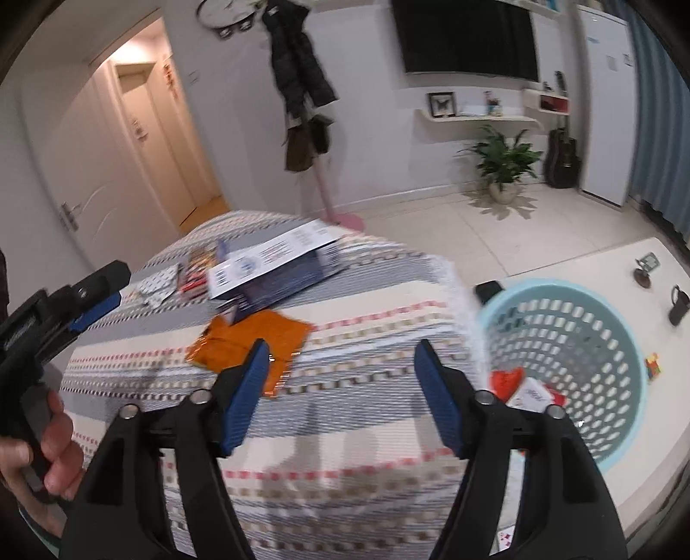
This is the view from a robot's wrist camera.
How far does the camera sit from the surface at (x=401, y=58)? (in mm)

1171 mm

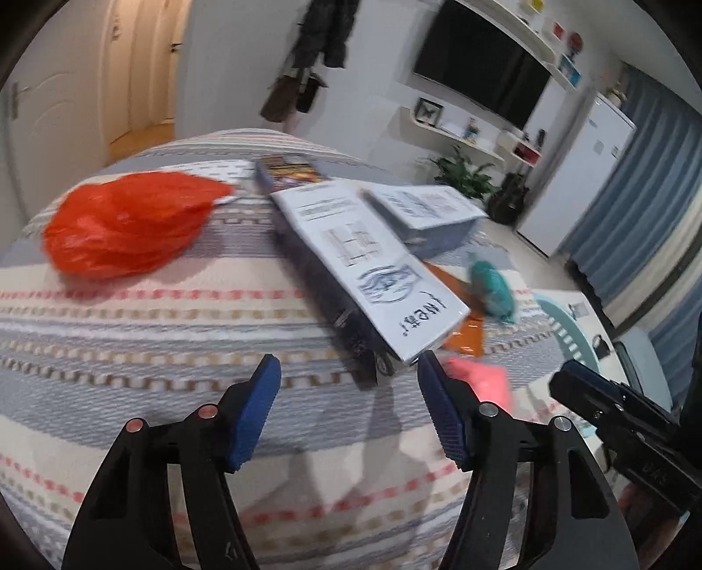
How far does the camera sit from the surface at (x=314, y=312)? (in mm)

167 mm

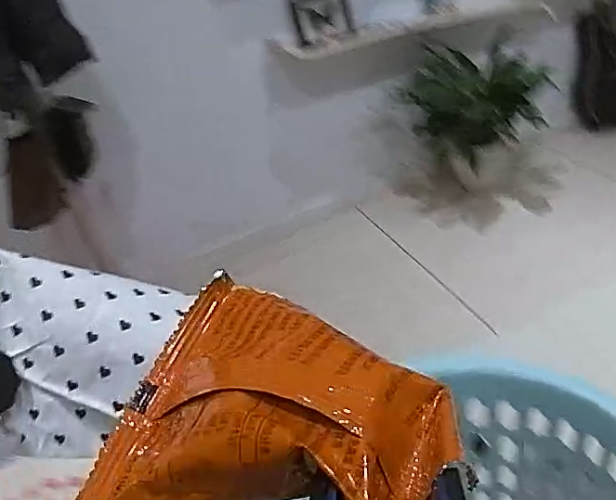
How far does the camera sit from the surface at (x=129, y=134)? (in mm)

1706 mm

